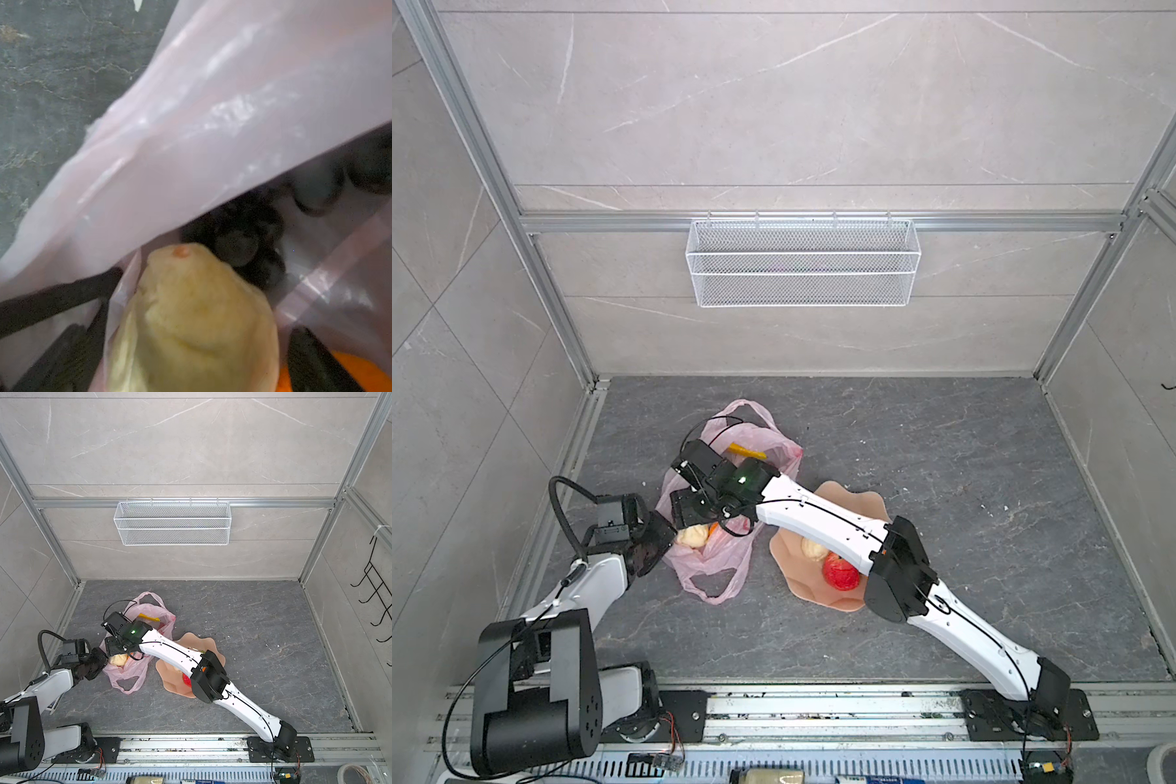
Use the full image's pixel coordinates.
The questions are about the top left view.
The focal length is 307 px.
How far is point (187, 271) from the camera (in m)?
0.110
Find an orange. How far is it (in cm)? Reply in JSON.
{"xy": [379, 384], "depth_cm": 11.9}
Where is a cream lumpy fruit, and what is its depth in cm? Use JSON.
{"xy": [195, 340], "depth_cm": 10.2}
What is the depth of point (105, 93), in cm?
19.7
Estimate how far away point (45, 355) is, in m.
0.074
